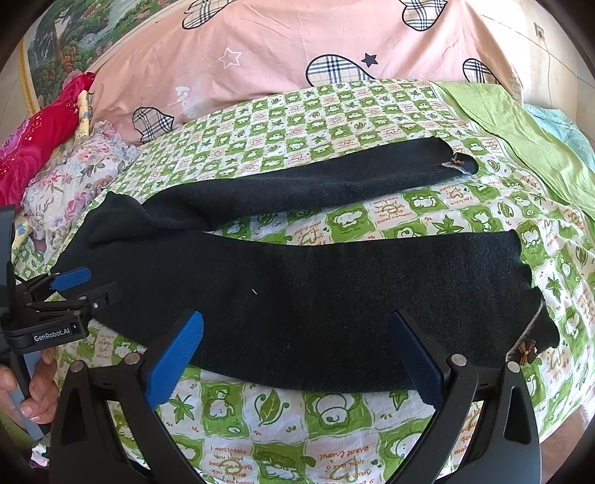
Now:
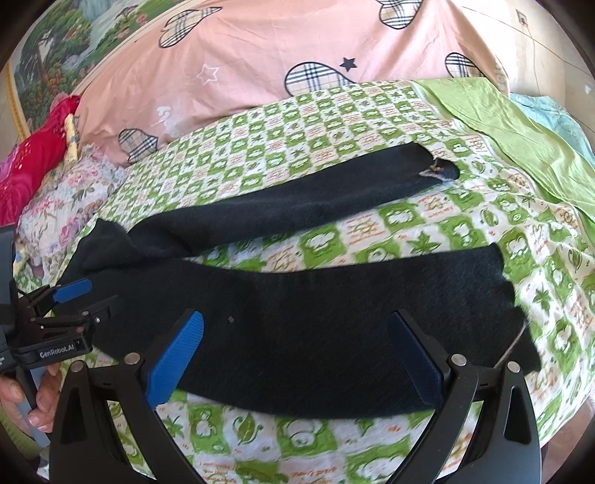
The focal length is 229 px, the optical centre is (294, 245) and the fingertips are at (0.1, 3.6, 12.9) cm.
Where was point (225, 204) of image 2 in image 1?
[249, 180]
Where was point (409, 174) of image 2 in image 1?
[431, 165]
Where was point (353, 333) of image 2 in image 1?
[386, 304]
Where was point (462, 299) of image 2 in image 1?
[486, 278]
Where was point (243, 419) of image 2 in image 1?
[266, 397]
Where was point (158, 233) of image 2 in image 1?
[175, 205]
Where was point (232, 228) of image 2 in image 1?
[256, 202]
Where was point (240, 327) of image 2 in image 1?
[263, 300]
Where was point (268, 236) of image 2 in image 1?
[293, 212]
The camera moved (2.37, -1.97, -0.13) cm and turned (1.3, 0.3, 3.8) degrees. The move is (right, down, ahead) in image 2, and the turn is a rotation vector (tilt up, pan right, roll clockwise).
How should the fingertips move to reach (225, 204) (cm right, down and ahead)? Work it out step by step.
Same point in image 1: (249, 180)
Lens distortion: too large to triangulate
Estimated depth ~ 25.9 cm
Right of the camera ~ -8.2 cm
Down from the camera ~ -4.8 cm
Offset = (right, down, depth) - fingertips = (-8.2, -4.8, 25.9) - (0.1, 3.6, 12.9) = (-8.3, -8.4, 13.0) cm
Between the fingers? no
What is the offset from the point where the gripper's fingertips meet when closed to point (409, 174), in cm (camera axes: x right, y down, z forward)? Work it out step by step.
Same point in image 1: (431, 165)
Lens distortion: too large to triangulate
Estimated depth ~ 22.7 cm
Right of the camera ~ 13.0 cm
Down from the camera ~ -8.0 cm
Offset = (right, down, depth) - fingertips = (13.0, -8.0, 22.7) - (0.1, 3.6, 12.9) = (12.9, -11.6, 9.8) cm
Between the fingers? no
